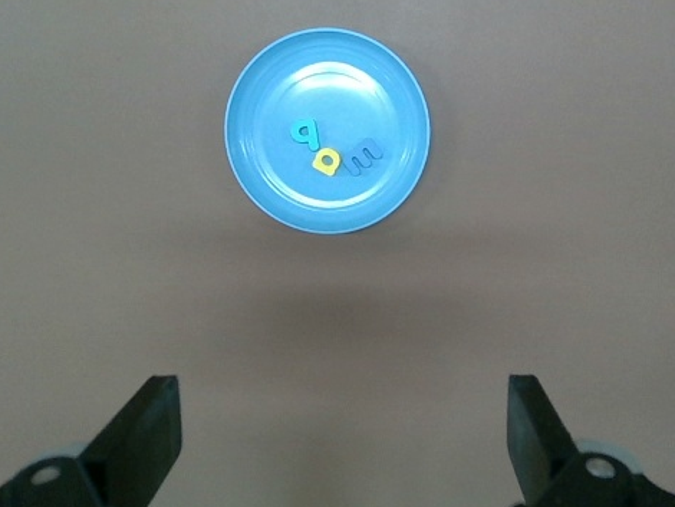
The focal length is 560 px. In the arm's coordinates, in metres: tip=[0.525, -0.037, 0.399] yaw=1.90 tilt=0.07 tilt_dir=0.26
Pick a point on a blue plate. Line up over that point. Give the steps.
Blue plate: pixel (326, 127)
Where the gripper would land: (372, 175)
Offset right in the image: about -0.045 m
Offset up in the image: about 0.049 m
Image right, in the arm's axes = (cos(yaw), sin(yaw)) = (cos(1.90), sin(1.90)) = (-0.323, 0.946)
Image up, in the arm's axes = (-sin(yaw), cos(yaw)) = (-0.946, -0.323)
Move = offset right * image right + offset up * image up = -0.045 * (-0.323, 0.946) + 0.049 * (-0.946, -0.323) = (-0.032, -0.058) m
Goal = tip + move = (0.525, -0.037) + (-0.032, -0.058) = (0.493, -0.095) m
Distance to move = sqrt((-0.032)^2 + (-0.058)^2) = 0.066 m
Lined up before moving (within 0.02 m)? 0.066 >= 0.02, so no
